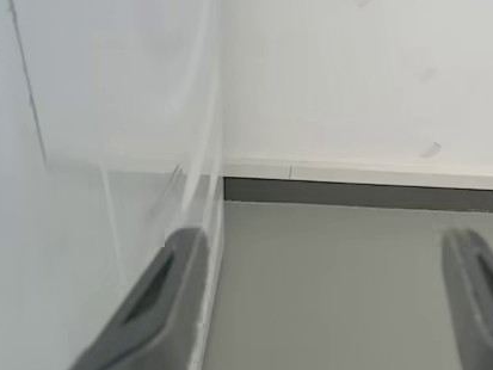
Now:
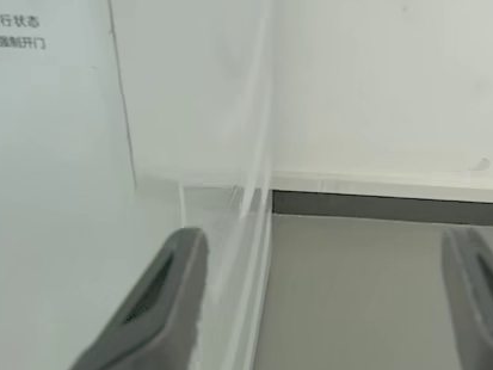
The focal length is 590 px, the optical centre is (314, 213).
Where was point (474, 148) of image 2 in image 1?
[424, 133]
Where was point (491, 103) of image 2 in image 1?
[440, 88]
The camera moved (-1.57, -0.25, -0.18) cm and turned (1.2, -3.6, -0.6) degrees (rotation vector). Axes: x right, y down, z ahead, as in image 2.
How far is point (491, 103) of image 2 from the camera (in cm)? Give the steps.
Same point in image 1: (440, 88)
Lens distortion: small
Corrected for the turn = (440, 88) rotated by (-1.2, 3.6, 0.6) degrees = (480, 101)
Disparity in x = 480 - 491 = -11 px
Pixels from centre = 480 - 314 = 166 px
Depth = (focal length · move right - pixels from centre · move ahead) / disparity = (590 · (-1.57) - 166 · (-0.18)) / (-11) = (-926.3 - (-29.88)) / (-11) = -896.42 / (-11) = 81.5 cm
